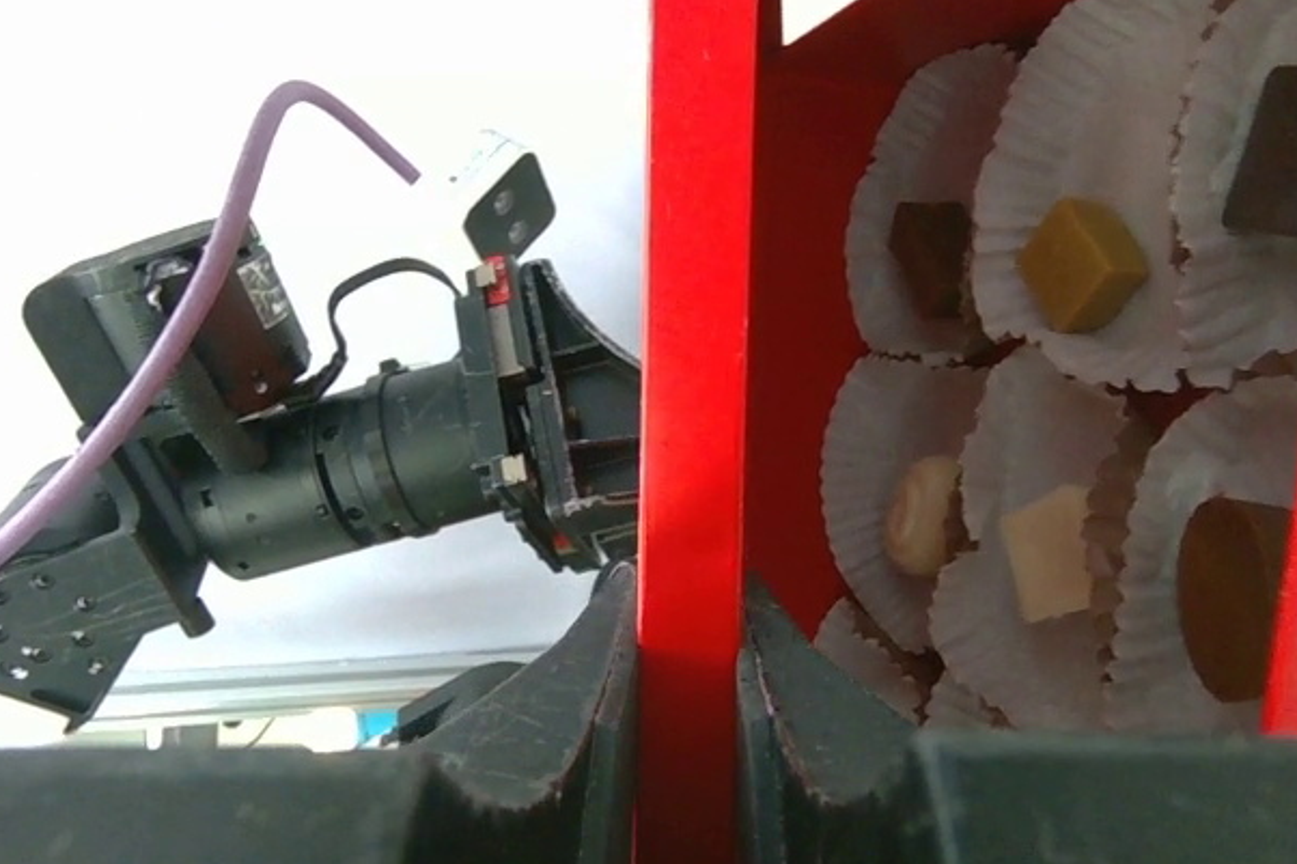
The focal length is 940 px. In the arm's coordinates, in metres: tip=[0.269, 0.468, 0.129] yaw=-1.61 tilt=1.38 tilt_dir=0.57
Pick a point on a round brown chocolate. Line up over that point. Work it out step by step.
Round brown chocolate: pixel (1233, 541)
Where the gripper would land: (1188, 580)
Gap right in the image ≈ 0.013 m
Gap up in the image ≈ 0.008 m
Image right, in the arm's axes = (cos(yaw), sin(yaw)) = (cos(-1.61), sin(-1.61)) = (-0.039, -0.999)
Image up, in the arm's axes = (-sin(yaw), cos(yaw)) = (0.999, -0.039)
Move = gap right × image right + gap up × image up = 0.013 × (-0.039, -0.999) + 0.008 × (0.999, -0.039) = (0.007, -0.013) m
Target = tip + move = (0.269, 0.468) + (0.007, -0.013) = (0.276, 0.455) m
Length of the move = √(0.007² + (-0.013)²) = 0.015 m
Lined up before the move (within 0.02 m)? 0.015 < 0.02, so yes
